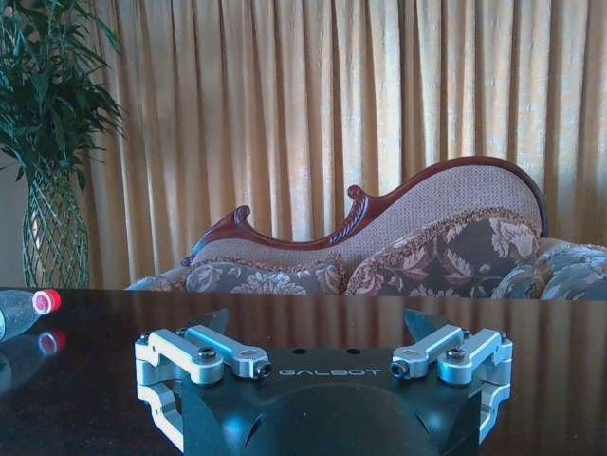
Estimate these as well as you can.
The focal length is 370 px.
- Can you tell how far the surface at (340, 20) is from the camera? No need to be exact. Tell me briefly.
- Along the camera's viewing axis, the surface at (340, 20) is 217 cm out.
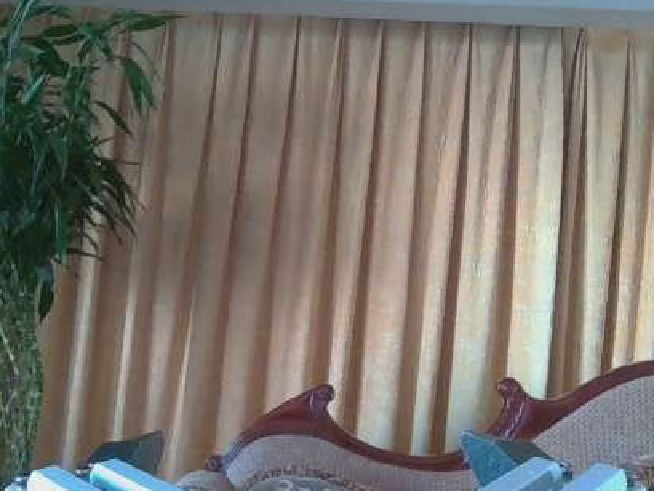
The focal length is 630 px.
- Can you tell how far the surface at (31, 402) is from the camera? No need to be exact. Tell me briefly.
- Along the camera's viewing axis, the surface at (31, 402) is 188 cm out.
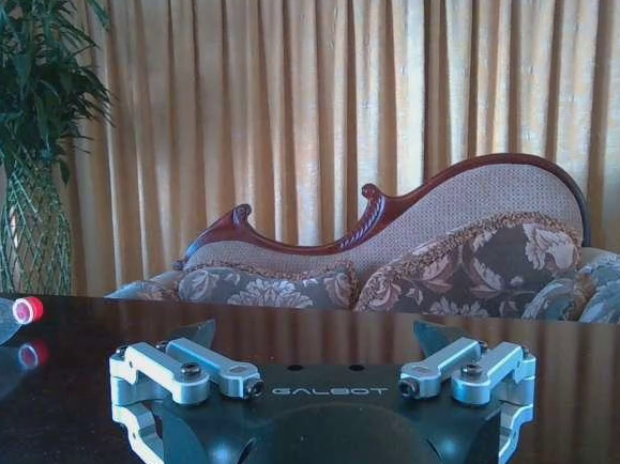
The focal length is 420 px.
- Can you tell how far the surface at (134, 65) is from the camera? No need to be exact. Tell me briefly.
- Along the camera's viewing axis, the surface at (134, 65) is 246 cm out.
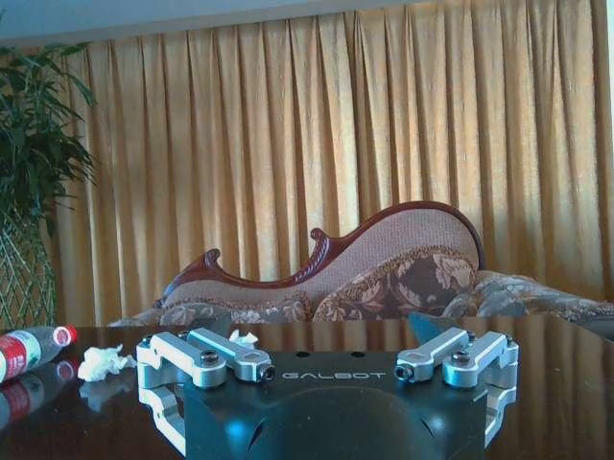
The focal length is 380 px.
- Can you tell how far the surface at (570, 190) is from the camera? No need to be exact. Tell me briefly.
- Along the camera's viewing axis, the surface at (570, 190) is 234 cm out.
